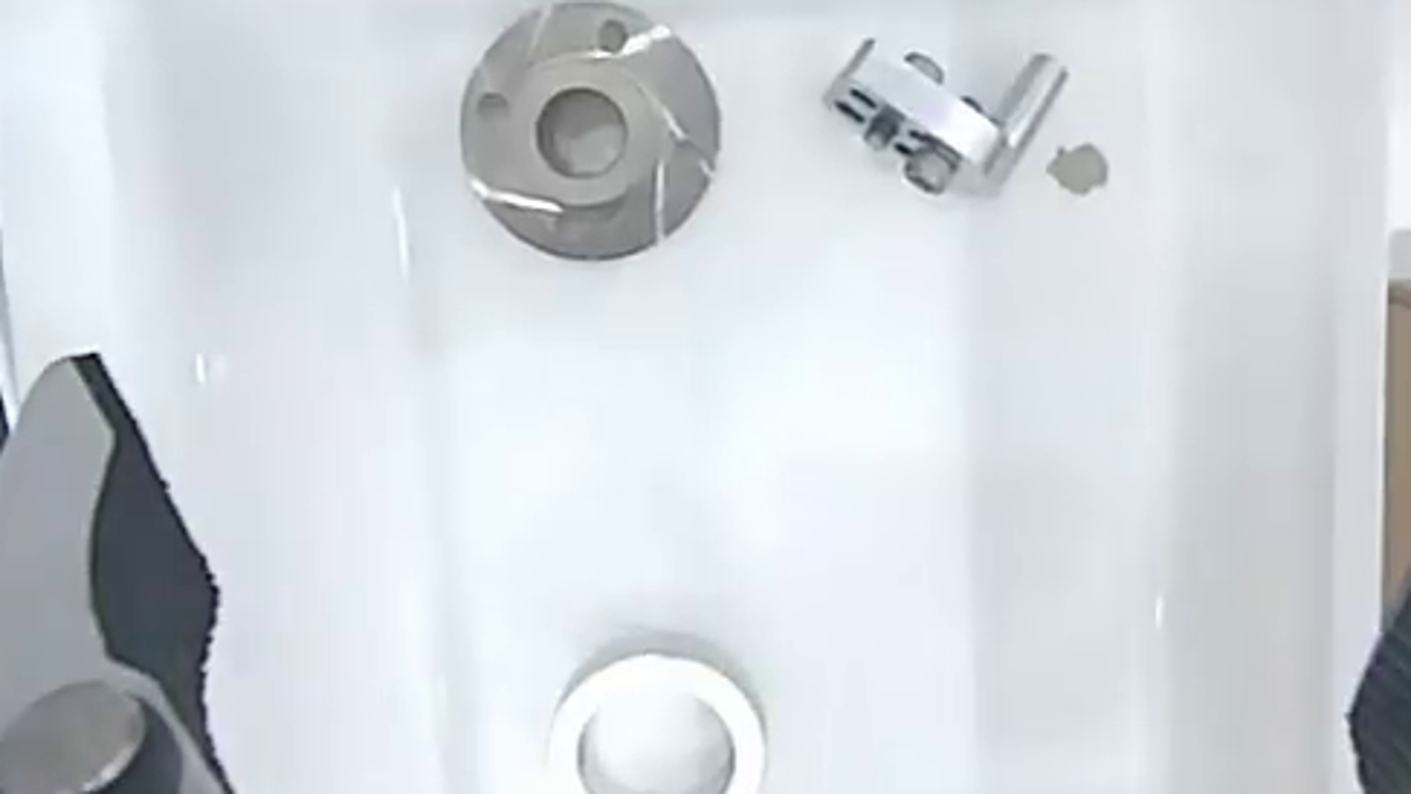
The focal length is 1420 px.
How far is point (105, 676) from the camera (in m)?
0.084
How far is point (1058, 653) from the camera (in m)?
0.329
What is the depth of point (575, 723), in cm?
31.8
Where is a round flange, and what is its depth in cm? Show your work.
Pixel: (583, 114)
Edge pixels: (589, 1), (589, 259)
Apparent size = 259 − 1 = 258 px
Physical size ≈ 5.5 cm
Distance = focal length × physical size ÷ apparent size = 1420 × 5.5 ÷ 258 = 30.3 cm
